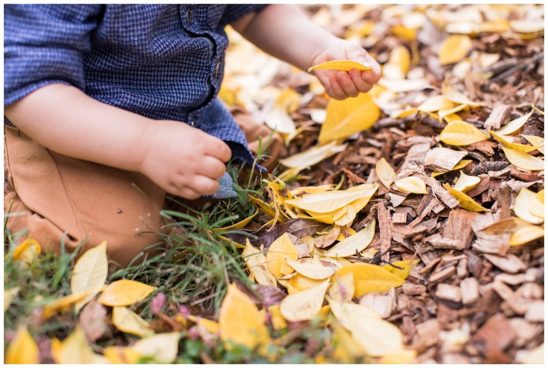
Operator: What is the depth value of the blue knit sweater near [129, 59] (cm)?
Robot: 71.5 cm
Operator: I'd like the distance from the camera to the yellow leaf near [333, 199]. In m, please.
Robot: 0.742 m
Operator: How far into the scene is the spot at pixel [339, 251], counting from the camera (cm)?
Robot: 71.0 cm
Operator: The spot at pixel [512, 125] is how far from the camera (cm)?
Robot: 77.0 cm
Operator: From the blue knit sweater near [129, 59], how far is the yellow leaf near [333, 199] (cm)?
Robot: 24.5 cm
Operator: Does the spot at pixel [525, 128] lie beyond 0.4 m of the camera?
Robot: yes
